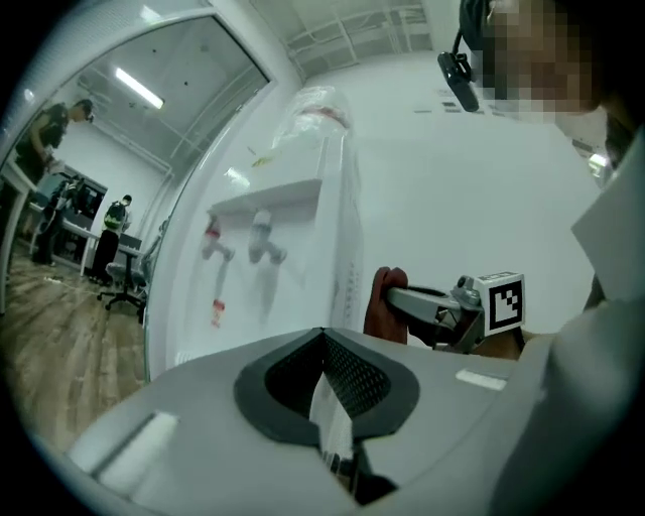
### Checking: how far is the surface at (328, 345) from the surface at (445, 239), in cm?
~42.0 cm

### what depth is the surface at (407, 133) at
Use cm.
~47.1 cm

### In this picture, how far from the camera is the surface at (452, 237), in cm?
~33.3 cm

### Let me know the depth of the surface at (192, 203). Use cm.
~54.5 cm

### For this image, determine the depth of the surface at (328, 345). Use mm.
~96 mm

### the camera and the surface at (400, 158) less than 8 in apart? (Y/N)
N

